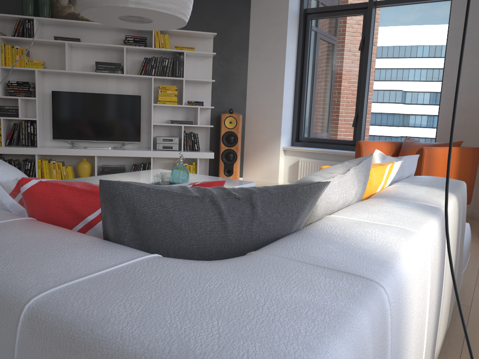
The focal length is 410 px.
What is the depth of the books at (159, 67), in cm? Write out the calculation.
Opposite edges: (161, 56), (157, 76)
Real size ≈ 25.8 cm
Size in pixels = √((161 - 157)² + (76 - 56)²) = 20 px
Distance from the camera = focal length · real size / size in pixels = 410 · 25.8 / 20 = 528.9 cm
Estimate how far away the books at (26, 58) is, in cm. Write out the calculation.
Opposite edges: (25, 49), (25, 67)
Real size ≈ 22.5 cm
Size in pixels = 67 - 49 = 18 px
Distance from the camera = focal length · real size / size in pixels = 410 · 22.5 / 18 = 512.5 cm
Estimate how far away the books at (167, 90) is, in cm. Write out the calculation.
Opposite edges: (158, 89), (177, 89)
Real size ≈ 26.1 cm
Size in pixels = 177 - 158 = 19 px
Distance from the camera = focal length · real size / size in pixels = 410 · 26.1 / 19 = 563.2 cm
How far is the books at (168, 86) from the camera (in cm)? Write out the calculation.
Opposite edges: (159, 86), (176, 86)
Real size ≈ 23.7 cm
Size in pixels = 176 - 159 = 17 px
Distance from the camera = focal length · real size / size in pixels = 410 · 23.7 / 17 = 571.6 cm
